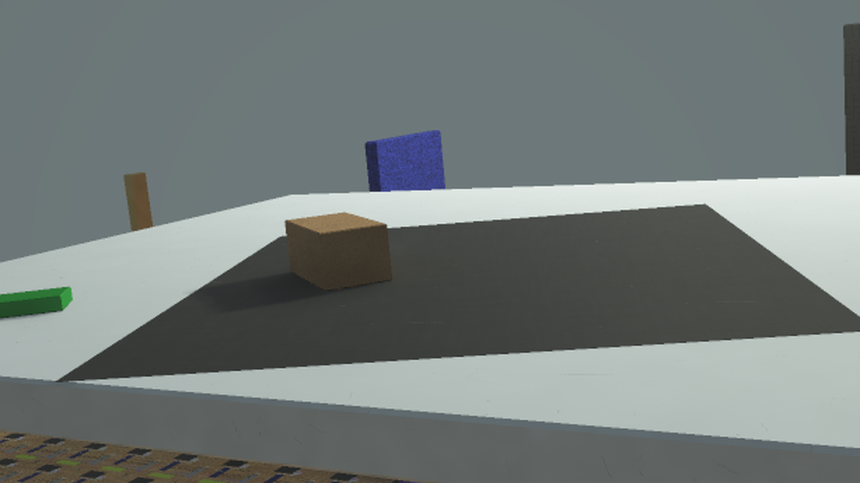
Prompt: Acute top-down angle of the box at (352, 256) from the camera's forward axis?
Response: 21°

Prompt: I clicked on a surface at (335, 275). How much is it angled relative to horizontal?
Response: 90°

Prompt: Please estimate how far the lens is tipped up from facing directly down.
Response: 81°

